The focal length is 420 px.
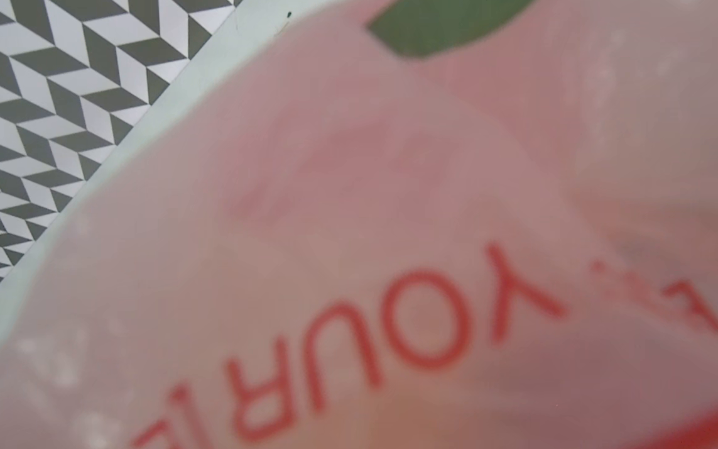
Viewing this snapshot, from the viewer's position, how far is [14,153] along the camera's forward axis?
32.7 centimetres

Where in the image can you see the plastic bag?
[387,300]

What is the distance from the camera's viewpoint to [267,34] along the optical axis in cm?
25.7

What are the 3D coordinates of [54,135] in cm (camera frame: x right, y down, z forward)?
(-21.9, -5.7, 32.3)

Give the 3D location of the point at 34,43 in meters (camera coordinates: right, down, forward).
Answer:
(-0.191, -0.097, 0.273)

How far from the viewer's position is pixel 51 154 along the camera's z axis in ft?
1.098

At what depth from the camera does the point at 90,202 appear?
1.133 ft

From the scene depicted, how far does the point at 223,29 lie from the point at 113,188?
0.460 ft

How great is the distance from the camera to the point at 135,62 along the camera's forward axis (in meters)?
0.298

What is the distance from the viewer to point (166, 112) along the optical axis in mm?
307

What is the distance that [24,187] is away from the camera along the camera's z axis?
13.82 inches

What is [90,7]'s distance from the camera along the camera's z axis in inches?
10.53
